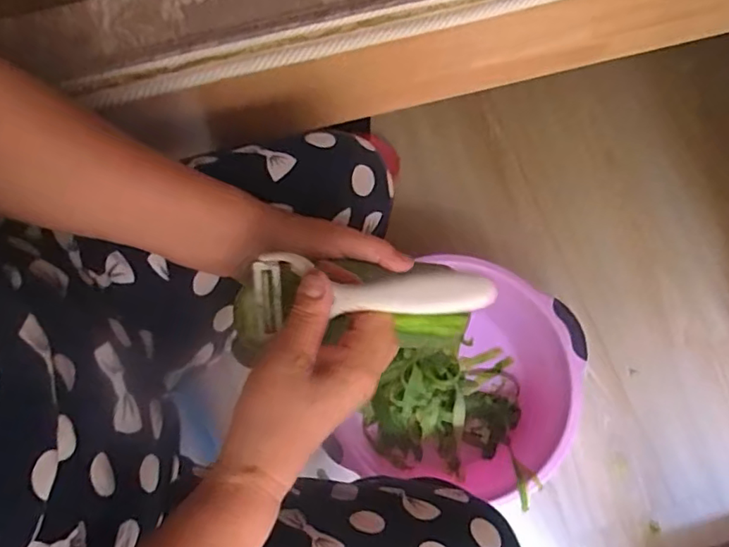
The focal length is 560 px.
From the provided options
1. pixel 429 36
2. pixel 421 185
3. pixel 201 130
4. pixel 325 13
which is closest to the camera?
pixel 325 13

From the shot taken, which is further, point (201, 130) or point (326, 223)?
point (201, 130)

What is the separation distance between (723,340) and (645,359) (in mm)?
121

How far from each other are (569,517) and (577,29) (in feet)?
2.060

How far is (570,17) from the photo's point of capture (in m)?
0.557

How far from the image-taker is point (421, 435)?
0.788 meters

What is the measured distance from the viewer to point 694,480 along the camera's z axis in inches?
32.02

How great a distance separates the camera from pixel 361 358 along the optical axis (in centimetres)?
31.4

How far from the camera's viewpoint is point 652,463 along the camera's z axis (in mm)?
822

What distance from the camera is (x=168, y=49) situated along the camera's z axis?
0.434 meters

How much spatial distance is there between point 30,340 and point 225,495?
0.421ft

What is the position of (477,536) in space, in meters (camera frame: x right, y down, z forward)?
(0.079, 0.185, 0.388)

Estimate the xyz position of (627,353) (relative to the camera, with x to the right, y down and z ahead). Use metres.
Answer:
(0.409, 0.126, 0.876)

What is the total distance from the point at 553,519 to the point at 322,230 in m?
0.605

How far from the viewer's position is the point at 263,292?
360 millimetres

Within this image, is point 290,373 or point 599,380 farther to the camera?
point 599,380

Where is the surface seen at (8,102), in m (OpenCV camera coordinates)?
(-0.193, -0.092, 0.307)

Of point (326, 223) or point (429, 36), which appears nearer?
point (326, 223)

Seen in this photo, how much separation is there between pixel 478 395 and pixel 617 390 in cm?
22.0

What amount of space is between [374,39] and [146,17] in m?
0.183

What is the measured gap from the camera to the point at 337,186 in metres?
0.444

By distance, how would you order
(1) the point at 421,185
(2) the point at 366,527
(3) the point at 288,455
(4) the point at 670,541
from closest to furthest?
(3) the point at 288,455 < (2) the point at 366,527 < (4) the point at 670,541 < (1) the point at 421,185

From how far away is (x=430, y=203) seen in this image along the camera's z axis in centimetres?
95.2
